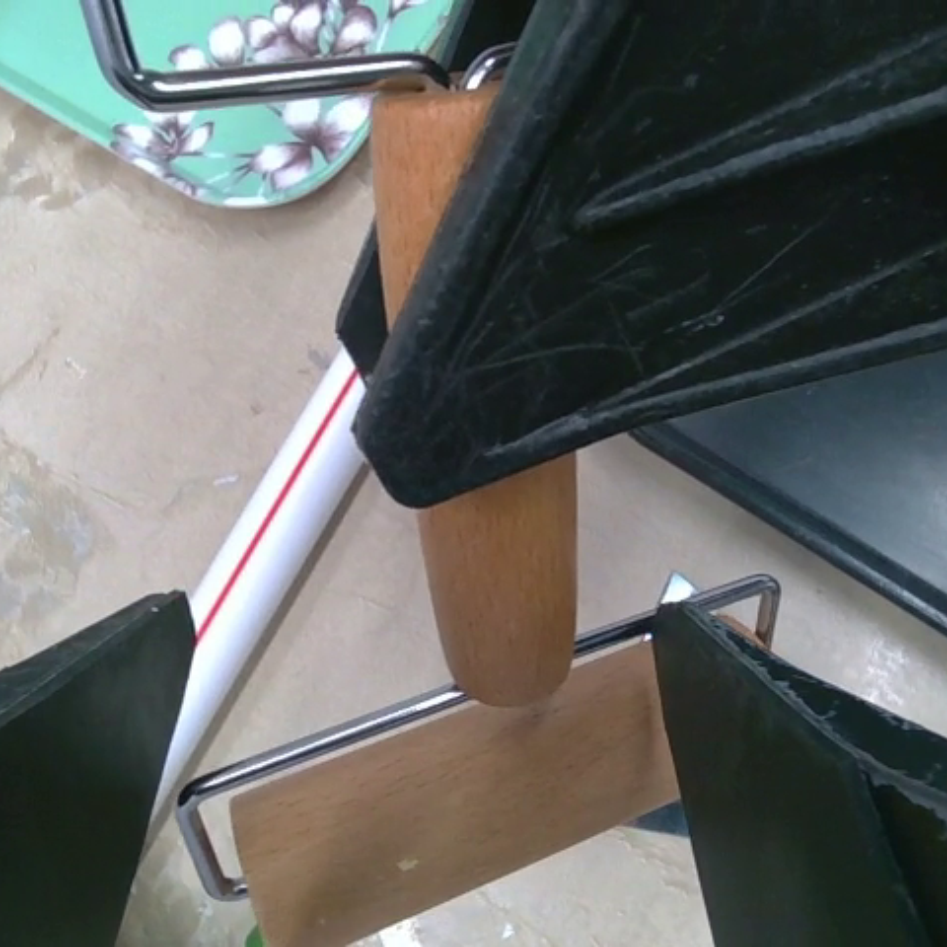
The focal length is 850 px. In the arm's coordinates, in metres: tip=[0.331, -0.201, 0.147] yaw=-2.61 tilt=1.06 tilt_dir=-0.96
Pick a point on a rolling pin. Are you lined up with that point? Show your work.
Rolling pin: at (496, 533)
Spot straight below the gripper: (493, 641)
Gap right in the picture: about 0.018 m
Gap up in the picture: about 0.008 m
Picture right, in the arm's axes = (cos(yaw), sin(yaw)) = (cos(-2.61), sin(-2.61)) = (-0.862, -0.507)
Picture up, in the arm's axes = (-sin(yaw), cos(yaw)) = (0.507, -0.862)
Move = gap right * picture right + gap up * picture up = 0.018 * (-0.862, -0.507) + 0.008 * (0.507, -0.862) = (-0.011, -0.016) m
Target = tip + move = (0.331, -0.201) + (-0.011, -0.016) = (0.320, -0.217) m
Length of the move = sqrt((-0.011)^2 + (-0.016)^2) = 0.019 m
Lined up (within 0.02 m)? 0.019 < 0.02, so yes
